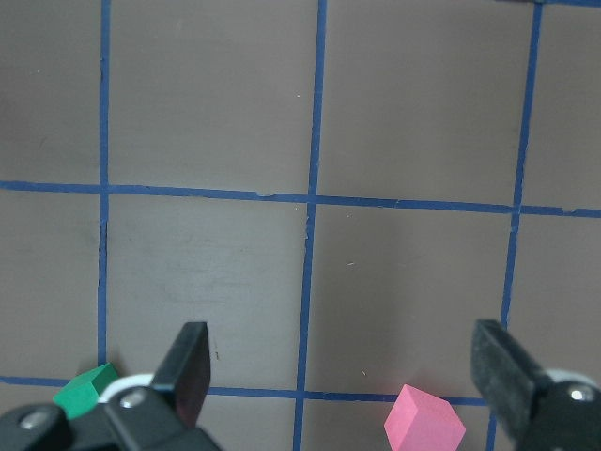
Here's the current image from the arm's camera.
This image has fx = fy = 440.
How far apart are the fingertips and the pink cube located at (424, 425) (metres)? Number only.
0.377
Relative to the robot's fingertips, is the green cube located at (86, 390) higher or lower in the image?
lower
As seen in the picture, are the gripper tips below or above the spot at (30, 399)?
above
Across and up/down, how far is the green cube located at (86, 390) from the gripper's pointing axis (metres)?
left 0.254 and down 0.200
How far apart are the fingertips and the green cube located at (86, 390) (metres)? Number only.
0.420
